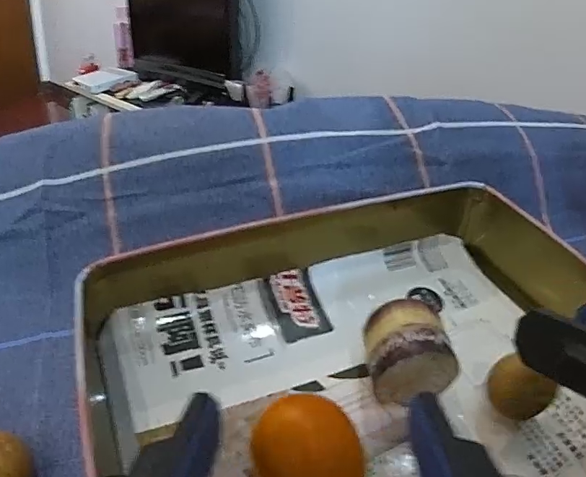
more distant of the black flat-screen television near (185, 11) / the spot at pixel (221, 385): The black flat-screen television near (185, 11)
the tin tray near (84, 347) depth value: 128 millimeters
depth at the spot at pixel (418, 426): 99 millimeters
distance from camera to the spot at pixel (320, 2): 1216 millimeters
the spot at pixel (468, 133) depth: 267 millimeters
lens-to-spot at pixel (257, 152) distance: 242 millimeters
